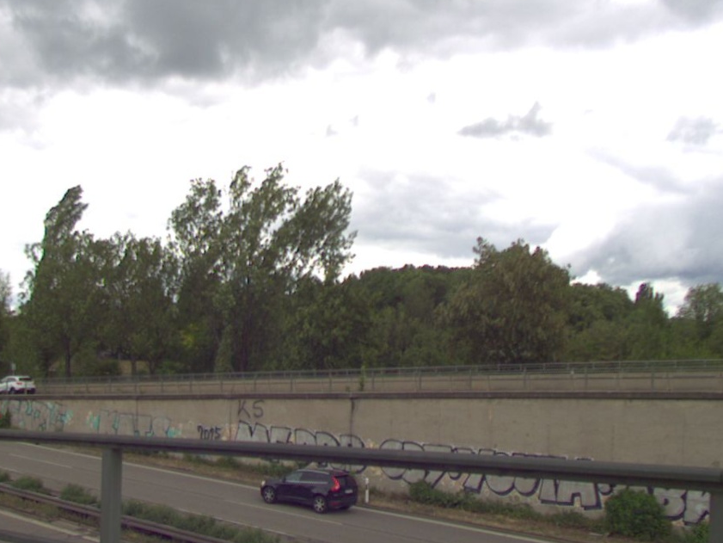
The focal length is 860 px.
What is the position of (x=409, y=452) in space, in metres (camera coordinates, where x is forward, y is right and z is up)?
(38.73, 2.11, -7.92)

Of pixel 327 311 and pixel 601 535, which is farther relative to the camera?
pixel 327 311

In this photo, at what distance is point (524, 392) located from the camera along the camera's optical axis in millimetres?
35995

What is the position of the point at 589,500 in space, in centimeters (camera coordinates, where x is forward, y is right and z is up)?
(3406, 878, -866)

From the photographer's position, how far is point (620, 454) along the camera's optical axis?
110 ft

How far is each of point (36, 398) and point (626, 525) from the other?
39.9 metres

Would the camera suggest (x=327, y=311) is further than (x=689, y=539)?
Yes

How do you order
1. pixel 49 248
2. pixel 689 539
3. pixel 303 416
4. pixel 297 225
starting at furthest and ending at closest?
pixel 49 248 → pixel 297 225 → pixel 303 416 → pixel 689 539

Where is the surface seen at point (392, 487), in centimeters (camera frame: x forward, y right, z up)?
(3909, 138, -960)

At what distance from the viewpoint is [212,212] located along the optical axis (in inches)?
2597

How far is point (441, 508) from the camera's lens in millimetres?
37045

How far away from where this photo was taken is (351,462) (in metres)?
40.5

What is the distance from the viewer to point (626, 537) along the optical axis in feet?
107

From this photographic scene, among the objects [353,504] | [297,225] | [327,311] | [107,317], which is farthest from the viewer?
[297,225]

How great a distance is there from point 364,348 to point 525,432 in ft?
66.8

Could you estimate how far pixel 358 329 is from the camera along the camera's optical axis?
54.5 metres

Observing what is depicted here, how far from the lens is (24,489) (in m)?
31.7

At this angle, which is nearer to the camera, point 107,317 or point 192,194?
point 107,317

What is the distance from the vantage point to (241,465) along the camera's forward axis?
44.4 m

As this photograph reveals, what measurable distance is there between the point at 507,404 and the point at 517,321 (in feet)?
34.6

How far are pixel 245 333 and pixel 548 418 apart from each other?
117ft

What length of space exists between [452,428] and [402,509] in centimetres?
404

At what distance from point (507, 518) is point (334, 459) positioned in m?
9.26
